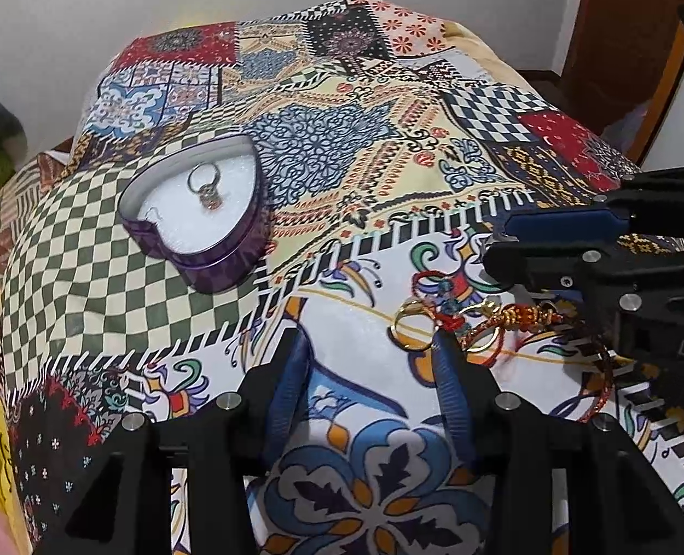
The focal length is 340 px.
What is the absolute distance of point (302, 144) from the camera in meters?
0.24

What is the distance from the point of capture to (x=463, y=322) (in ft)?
0.42

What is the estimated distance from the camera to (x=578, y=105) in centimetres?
141.1

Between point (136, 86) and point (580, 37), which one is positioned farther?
point (580, 37)

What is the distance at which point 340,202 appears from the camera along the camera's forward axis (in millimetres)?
178

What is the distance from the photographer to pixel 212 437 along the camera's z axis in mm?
68

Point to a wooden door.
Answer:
[638, 10]

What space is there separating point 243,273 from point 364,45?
55.4 centimetres

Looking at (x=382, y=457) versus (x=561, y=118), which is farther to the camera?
(x=561, y=118)

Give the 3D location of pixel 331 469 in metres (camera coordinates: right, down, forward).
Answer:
(-0.005, 0.062, 0.096)

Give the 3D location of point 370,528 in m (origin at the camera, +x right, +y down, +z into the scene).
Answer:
(0.007, 0.076, 0.081)

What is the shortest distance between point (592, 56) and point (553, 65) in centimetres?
40.6

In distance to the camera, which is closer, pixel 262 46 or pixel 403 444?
pixel 403 444

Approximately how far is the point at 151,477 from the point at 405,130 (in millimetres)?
223

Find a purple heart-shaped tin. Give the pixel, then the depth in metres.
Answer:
[195, 223], 0.176 metres

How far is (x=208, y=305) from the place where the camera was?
0.18 m

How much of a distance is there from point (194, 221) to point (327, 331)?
0.347 feet

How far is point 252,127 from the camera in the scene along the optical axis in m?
0.24

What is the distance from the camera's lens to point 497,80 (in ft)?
1.44

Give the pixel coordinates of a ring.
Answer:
(206,185)
